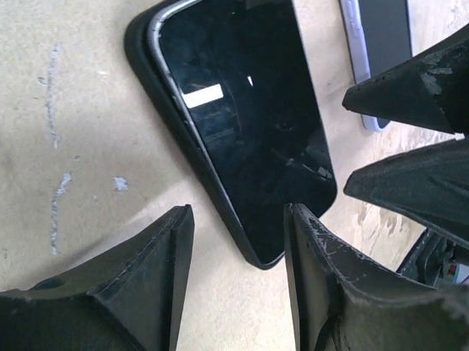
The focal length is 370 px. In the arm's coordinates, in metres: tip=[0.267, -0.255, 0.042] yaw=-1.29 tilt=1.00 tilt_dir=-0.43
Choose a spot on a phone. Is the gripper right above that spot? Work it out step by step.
Phone: pixel (250, 114)
Spot straight below the gripper: (189, 196)
Gap right in the image ≈ 0.025 m
Gap up in the image ≈ 0.039 m
Image right, in the arm's axes = (cos(yaw), sin(yaw)) = (cos(-1.29), sin(-1.29)) = (0.277, -0.961)
Image up, in the arm's axes = (-sin(yaw), cos(yaw)) = (0.961, 0.277)
Move = gap right * image right + gap up * image up = 0.025 * (0.277, -0.961) + 0.039 * (0.961, 0.277) = (0.044, -0.013) m
New position = tip + move = (0.267, -0.255) + (0.044, -0.013) = (0.311, -0.268) m
Distance to move = sqrt(0.044^2 + (-0.013)^2) = 0.046 m
Lined up (within 0.02 m)? 0.046 >= 0.02, so no
